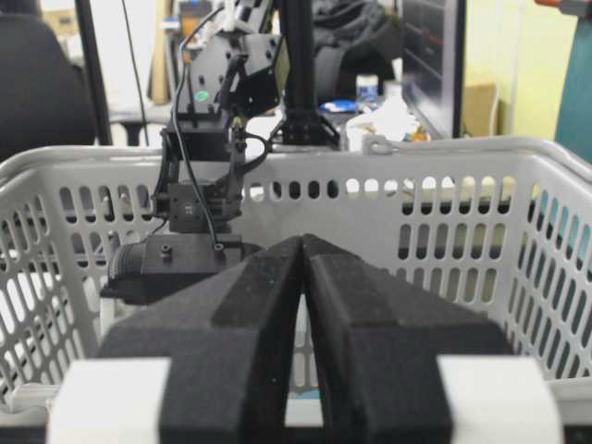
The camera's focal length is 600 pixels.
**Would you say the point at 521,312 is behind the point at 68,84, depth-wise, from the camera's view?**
No

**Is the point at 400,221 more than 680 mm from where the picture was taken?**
No

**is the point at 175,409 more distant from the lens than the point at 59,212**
No

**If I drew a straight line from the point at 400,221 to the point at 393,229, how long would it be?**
I get 9 mm.

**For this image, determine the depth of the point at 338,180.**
The point at 338,180 sits about 474 mm away.

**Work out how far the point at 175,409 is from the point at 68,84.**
1579 mm or so.

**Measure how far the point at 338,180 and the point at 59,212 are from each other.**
Somewhere around 221 mm.

